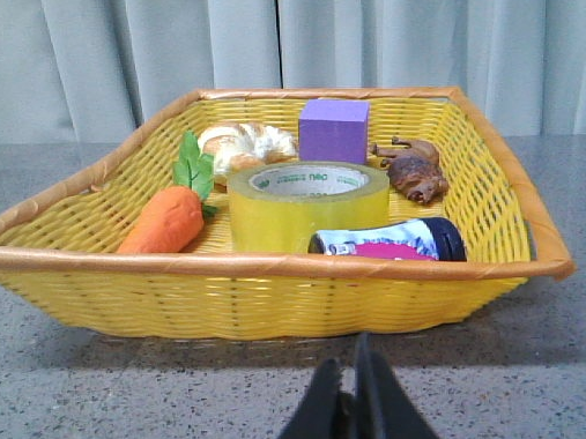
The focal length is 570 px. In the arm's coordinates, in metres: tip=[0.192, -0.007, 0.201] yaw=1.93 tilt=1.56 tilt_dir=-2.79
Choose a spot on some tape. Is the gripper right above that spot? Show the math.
Tape: pixel (308, 200)
Where the gripper would land: below the image
Gap right in the image ≈ -0.026 m
Gap up in the image ≈ 0.233 m
Image right, in the arm's axes = (cos(yaw), sin(yaw)) = (cos(1.93), sin(1.93)) = (-0.352, 0.936)
Image up, in the arm's axes = (-sin(yaw), cos(yaw)) = (-0.936, -0.352)
Move = gap right × image right + gap up × image up = -0.026 × (-0.352, 0.936) + 0.233 × (-0.936, -0.352) = (-0.209, -0.106) m
Target = tip + move = (0.192, -0.007) + (-0.209, -0.106) = (-0.017, -0.113) m
Length of the move = √((-0.209)² + (-0.106)²) = 0.234 m
Lined up (within 0.02 m)? 0.234 ≥ 0.02, so no
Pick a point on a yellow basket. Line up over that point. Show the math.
Yellow basket: pixel (266, 291)
Where the gripper would land: below the image
Gap right in the image ≈ -0.041 m
Gap up in the image ≈ 0.140 m
Image right, in the arm's axes = (cos(yaw), sin(yaw)) = (cos(1.93), sin(1.93)) = (-0.352, 0.936)
Image up, in the arm's axes = (-sin(yaw), cos(yaw)) = (-0.936, -0.352)
Move = gap right × image right + gap up × image up = -0.041 × (-0.352, 0.936) + 0.140 × (-0.936, -0.352) = (-0.117, -0.088) m
Target = tip + move = (0.192, -0.007) + (-0.117, -0.088) = (0.075, -0.095) m
Length of the move = √((-0.117)² + (-0.088)²) = 0.146 m
Already lined up (within 0.02 m)? 0.146 ≥ 0.02, so no
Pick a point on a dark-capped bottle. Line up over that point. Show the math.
Dark-capped bottle: pixel (392, 242)
Where the gripper would land: below the image
Gap right in the image ≈ 0.020 m
Gap up in the image ≈ 0.182 m
Image right, in the arm's axes = (cos(yaw), sin(yaw)) = (cos(1.93), sin(1.93)) = (-0.352, 0.936)
Image up, in the arm's axes = (-sin(yaw), cos(yaw)) = (-0.936, -0.352)
Move = gap right × image right + gap up × image up = 0.020 × (-0.352, 0.936) + 0.182 × (-0.936, -0.352) = (-0.177, -0.045) m
Target = tip + move = (0.192, -0.007) + (-0.177, -0.045) = (0.015, -0.052) m
Length of the move = √((-0.177)² + (-0.045)²) = 0.183 m
Already lined up (within 0.02 m)? 0.183 ≥ 0.02, so no
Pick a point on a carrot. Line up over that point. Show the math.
Carrot: pixel (165, 218)
Where the gripper would land: below the image
Gap right in the image ≈ -0.125 m
Gap up in the image ≈ 0.265 m
Image right, in the arm's axes = (cos(yaw), sin(yaw)) = (cos(1.93), sin(1.93)) = (-0.352, 0.936)
Image up, in the arm's axes = (-sin(yaw), cos(yaw)) = (-0.936, -0.352)
Move = gap right × image right + gap up × image up = -0.125 × (-0.352, 0.936) + 0.265 × (-0.936, -0.352) = (-0.204, -0.210) m
Target = tip + move = (0.192, -0.007) + (-0.204, -0.210) = (-0.012, -0.217) m
Length of the move = √((-0.204)² + (-0.210)²) = 0.293 m
Already lined up (within 0.02 m)? 0.293 ≥ 0.02, so no
